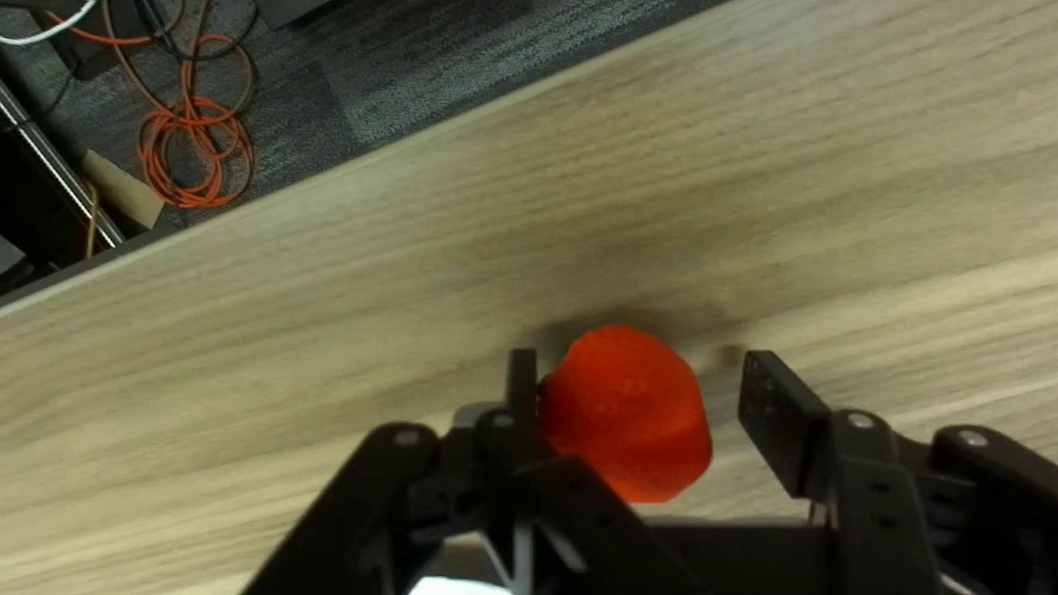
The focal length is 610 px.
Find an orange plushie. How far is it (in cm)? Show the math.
Pixel: (622, 410)
Edges: (563, 361), (706, 467)
Apparent span = √((706 - 563)² + (467 - 361)²) = 178 px
True span ≈ 4.2 cm
Distance = focal length × true span / apparent span = 610 × 4.2 / 178 = 14.4 cm
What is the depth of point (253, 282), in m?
0.181
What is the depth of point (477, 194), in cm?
16.6
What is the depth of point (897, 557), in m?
0.078
